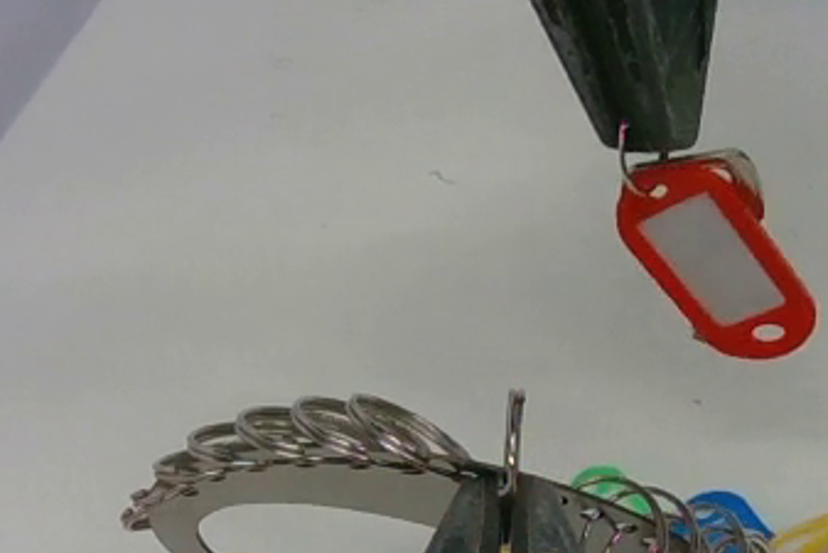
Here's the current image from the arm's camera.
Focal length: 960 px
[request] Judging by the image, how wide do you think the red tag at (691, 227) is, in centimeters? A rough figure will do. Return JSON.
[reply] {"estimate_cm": 2}
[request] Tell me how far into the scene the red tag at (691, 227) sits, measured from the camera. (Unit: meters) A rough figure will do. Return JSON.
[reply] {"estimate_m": 0.16}
